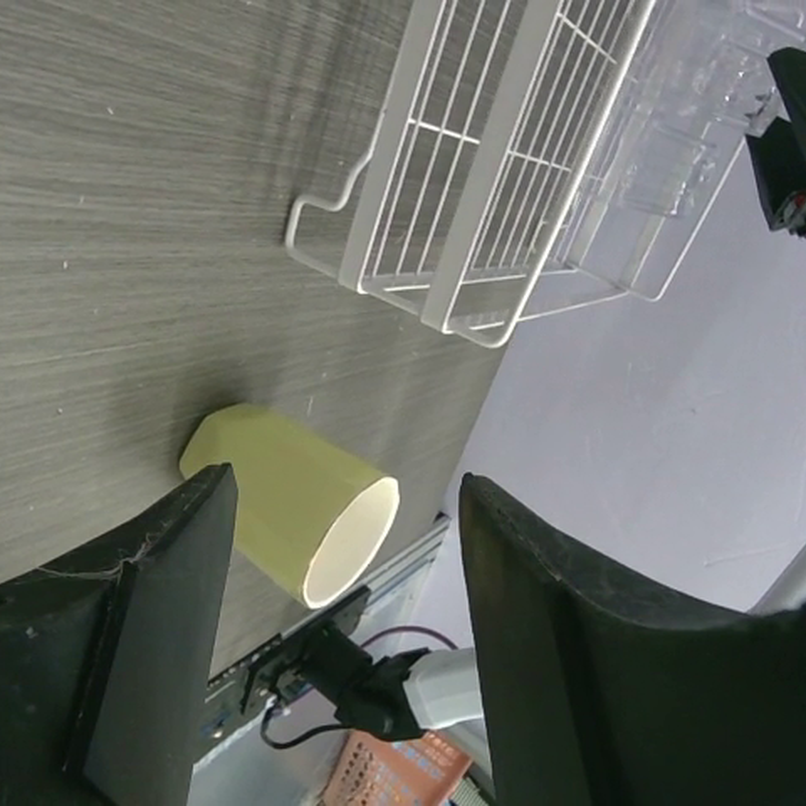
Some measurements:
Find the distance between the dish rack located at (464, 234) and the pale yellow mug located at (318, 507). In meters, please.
About 0.149 meters apart.

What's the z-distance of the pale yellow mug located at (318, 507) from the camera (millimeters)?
Roughly 328 millimeters.

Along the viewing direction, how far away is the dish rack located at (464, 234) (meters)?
Around 0.300 meters.

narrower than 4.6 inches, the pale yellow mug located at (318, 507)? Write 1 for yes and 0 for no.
1

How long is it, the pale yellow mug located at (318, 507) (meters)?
0.126 meters.

